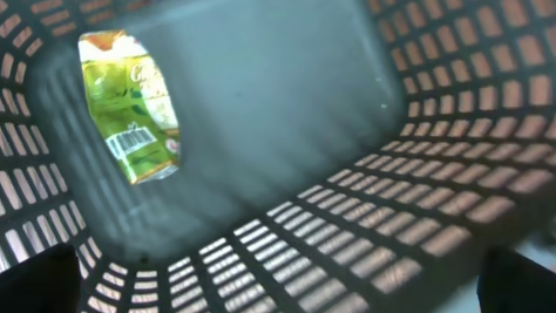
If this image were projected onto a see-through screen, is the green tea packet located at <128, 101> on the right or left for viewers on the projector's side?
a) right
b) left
b
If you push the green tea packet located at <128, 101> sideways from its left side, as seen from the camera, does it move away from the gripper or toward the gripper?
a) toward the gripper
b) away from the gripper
a
